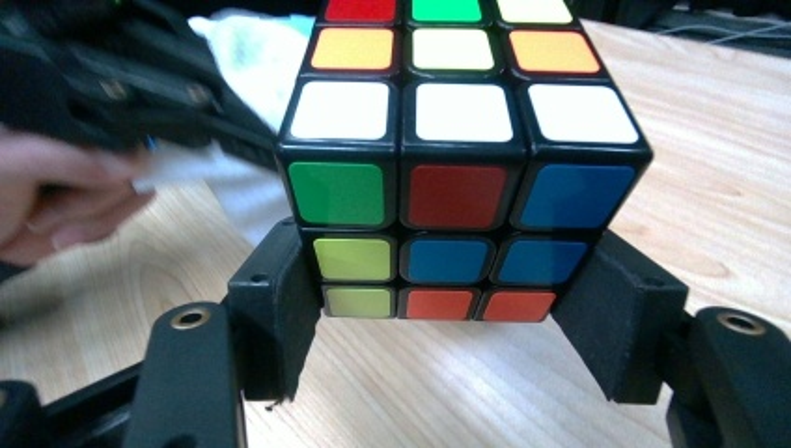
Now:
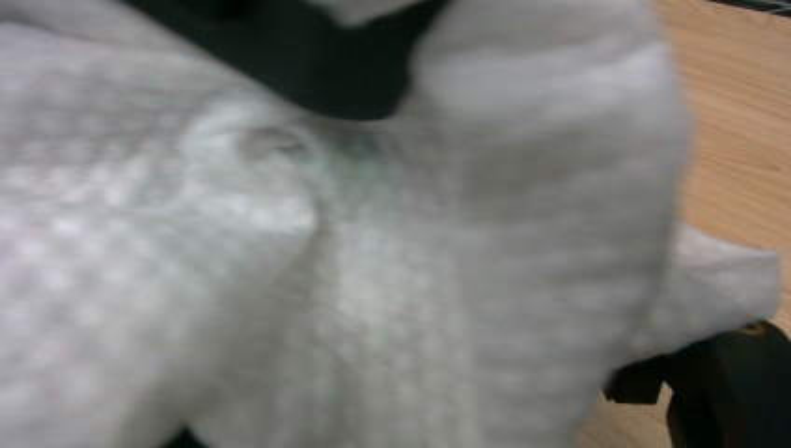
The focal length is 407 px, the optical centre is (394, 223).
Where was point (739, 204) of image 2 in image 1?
[704, 226]
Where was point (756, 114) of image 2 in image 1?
[720, 144]
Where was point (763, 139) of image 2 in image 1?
[726, 166]
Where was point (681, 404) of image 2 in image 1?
on the gripper
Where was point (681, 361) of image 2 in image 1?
on the gripper
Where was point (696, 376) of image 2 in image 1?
on the gripper
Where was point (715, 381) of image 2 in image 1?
on the gripper
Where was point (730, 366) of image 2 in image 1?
on the gripper
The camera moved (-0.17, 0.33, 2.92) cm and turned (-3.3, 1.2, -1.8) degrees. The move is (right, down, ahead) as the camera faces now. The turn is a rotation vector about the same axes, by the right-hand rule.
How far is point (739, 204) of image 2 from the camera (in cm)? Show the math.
In image 1: (704, 226)
Lens distortion: small
Without the rotation = (704, 226) rotated by (3.3, -1.2, 1.8) degrees = (691, 212)
Shift in x = 691 - 739 = -48 px
Pixels from centre = 691 - 394 = 297 px
Depth = (focal length * move right - pixels from centre * move ahead) / shift = (407 * (-0.17) - 297 * 2.92) / (-48) = (-69.19 - 867.24) / (-48) = -936.43 / (-48) = 19.5 cm
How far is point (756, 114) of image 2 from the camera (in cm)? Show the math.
In image 1: (720, 144)
Lens distortion: small
Without the rotation = (720, 144) rotated by (3.3, -1.2, 1.8) degrees = (713, 131)
Shift in x = 713 - 756 = -43 px
Pixels from centre = 713 - 394 = 319 px
Depth = (focal length * move right - pixels from centre * move ahead) / shift = (407 * (-0.17) - 319 * 2.92) / (-43) = (-69.19 - 931.48) / (-43) = -1000.67 / (-43) = 23.3 cm
